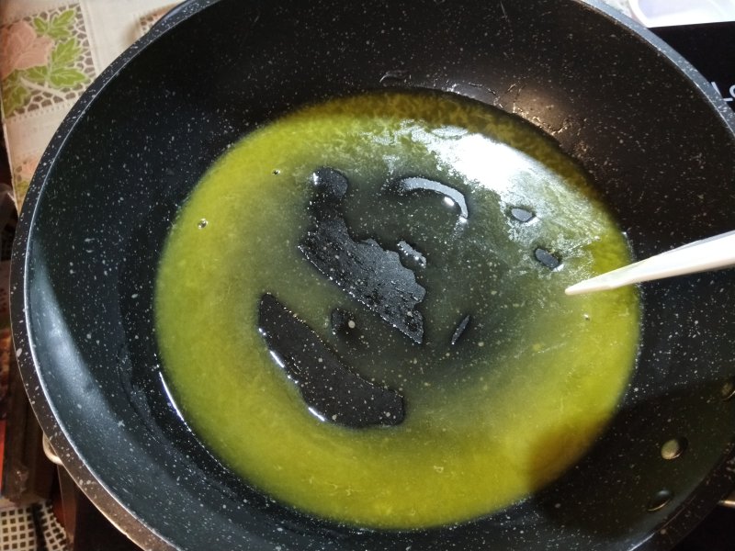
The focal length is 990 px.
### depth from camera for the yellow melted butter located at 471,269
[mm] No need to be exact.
400 mm

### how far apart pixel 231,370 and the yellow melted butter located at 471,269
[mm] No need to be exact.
104 mm

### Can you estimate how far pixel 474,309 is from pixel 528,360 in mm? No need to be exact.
29 mm

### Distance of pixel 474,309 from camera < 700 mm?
yes

